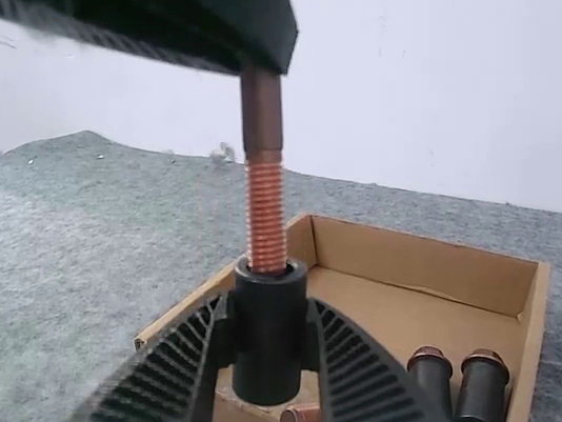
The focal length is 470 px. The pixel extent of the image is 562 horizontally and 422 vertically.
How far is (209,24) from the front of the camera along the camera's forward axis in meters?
0.082

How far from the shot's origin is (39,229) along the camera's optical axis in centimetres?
42.7

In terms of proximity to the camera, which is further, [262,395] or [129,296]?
[129,296]

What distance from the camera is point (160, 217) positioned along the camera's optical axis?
0.429 meters

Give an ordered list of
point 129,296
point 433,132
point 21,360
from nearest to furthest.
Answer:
1. point 21,360
2. point 129,296
3. point 433,132

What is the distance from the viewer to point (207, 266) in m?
0.344

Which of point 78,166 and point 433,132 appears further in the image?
point 78,166

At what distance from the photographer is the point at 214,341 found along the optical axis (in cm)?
10.2

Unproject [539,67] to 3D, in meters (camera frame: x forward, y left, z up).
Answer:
(0.348, -0.192, 0.107)

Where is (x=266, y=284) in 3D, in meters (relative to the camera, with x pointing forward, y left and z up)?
(0.106, 0.003, -0.016)

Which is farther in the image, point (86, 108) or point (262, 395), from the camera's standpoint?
point (86, 108)

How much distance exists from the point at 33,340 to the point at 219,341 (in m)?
0.229

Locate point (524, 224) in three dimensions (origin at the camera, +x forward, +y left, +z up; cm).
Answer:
(36.2, -18.8, -1.1)

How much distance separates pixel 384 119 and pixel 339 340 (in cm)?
35.2

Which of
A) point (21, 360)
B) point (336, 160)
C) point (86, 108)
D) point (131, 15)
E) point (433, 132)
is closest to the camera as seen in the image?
point (131, 15)

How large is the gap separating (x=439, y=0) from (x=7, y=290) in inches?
15.13

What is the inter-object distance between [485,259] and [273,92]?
199 mm

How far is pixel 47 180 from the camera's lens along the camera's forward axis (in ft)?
1.777

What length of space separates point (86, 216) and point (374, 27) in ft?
1.005

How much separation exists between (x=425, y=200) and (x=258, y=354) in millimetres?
334

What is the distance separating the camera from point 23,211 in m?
0.471

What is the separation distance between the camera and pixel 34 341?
0.285m

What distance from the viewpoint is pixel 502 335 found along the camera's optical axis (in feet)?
0.818
